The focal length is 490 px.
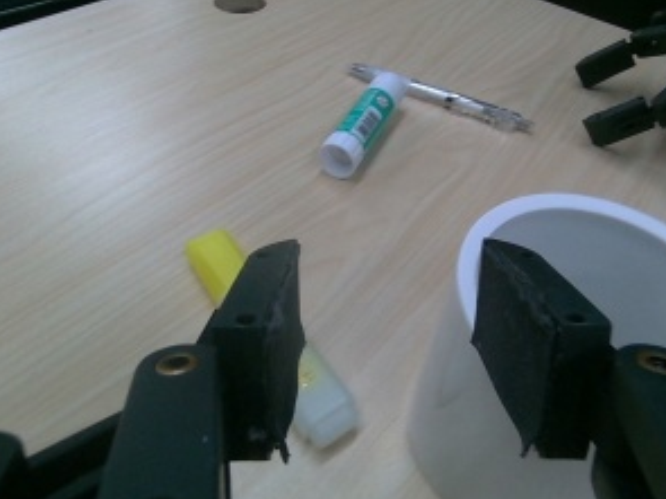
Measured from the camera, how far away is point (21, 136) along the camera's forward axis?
319mm

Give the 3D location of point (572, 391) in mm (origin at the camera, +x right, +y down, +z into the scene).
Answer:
(37, 22, 74)

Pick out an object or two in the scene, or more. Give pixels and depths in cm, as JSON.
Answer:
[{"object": "highlighter", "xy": [217, 263], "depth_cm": 24.1}]

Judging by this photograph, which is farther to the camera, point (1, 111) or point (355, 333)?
point (1, 111)

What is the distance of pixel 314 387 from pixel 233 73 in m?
0.28

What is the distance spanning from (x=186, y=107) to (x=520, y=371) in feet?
1.06

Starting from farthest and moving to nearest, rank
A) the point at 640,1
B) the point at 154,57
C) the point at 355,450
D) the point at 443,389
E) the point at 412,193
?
1. the point at 640,1
2. the point at 154,57
3. the point at 412,193
4. the point at 355,450
5. the point at 443,389

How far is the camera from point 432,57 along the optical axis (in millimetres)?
421

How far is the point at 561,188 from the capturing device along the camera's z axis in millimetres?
317

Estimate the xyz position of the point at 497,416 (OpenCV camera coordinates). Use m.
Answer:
(0.044, 0.044, 0.128)

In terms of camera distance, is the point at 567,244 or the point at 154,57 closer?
the point at 567,244

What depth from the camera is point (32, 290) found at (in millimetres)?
242

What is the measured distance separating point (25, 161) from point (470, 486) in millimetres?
305

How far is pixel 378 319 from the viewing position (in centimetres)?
24.2

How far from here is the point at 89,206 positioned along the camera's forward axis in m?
0.28

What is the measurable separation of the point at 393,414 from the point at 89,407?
0.421 ft

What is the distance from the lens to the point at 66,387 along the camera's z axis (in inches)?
8.30

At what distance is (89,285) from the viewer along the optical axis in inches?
9.68
